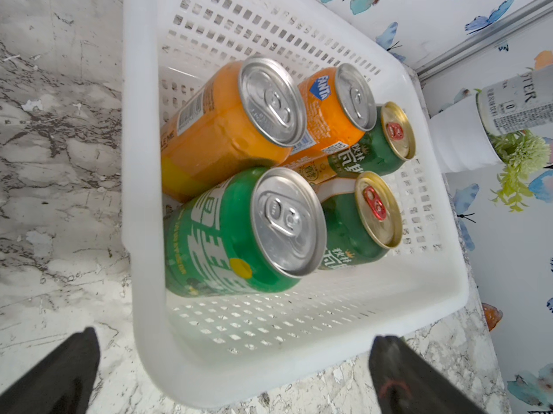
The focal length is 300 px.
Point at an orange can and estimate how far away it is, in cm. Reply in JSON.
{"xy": [336, 92], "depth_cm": 22.1}
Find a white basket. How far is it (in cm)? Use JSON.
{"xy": [213, 8], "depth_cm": 24.0}
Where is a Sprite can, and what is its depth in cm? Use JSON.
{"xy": [245, 237], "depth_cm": 13.6}
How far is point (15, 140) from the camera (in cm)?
19.2
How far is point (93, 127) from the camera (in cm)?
22.4
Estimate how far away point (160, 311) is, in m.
0.116
